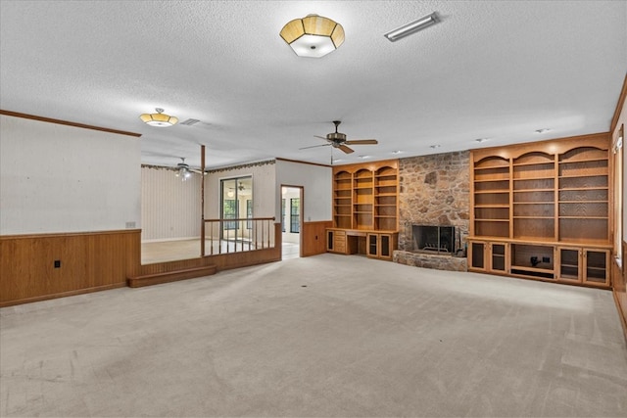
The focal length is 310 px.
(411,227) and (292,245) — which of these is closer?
(411,227)

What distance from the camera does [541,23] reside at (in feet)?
7.82

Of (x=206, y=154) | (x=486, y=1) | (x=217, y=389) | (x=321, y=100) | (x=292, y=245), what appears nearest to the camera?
(x=486, y=1)

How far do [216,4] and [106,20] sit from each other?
0.92 metres

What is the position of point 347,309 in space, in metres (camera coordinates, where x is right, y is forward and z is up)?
(0.50, 4.54, -1.48)

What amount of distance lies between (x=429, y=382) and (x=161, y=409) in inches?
84.9

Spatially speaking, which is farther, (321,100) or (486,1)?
(321,100)

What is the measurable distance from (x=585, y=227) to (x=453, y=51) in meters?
5.79

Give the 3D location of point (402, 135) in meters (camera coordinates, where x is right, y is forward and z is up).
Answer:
(1.75, 6.10, 1.45)

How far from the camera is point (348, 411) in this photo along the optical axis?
2271 mm

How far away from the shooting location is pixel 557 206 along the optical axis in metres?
6.41

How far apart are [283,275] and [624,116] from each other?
6.12m

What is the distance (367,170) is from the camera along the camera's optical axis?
995 centimetres

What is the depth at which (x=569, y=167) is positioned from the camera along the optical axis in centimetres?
643

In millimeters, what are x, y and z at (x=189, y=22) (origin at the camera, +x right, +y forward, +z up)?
(-951, 2373, 1436)

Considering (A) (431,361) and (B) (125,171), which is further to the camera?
(B) (125,171)

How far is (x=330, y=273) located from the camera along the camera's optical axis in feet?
23.2

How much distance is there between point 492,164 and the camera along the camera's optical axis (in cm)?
744

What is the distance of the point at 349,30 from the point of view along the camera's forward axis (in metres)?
2.47

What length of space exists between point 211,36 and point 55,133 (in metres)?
4.32

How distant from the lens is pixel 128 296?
5.27m

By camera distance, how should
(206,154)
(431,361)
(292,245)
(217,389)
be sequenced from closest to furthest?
1. (217,389)
2. (431,361)
3. (206,154)
4. (292,245)

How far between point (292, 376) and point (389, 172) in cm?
763
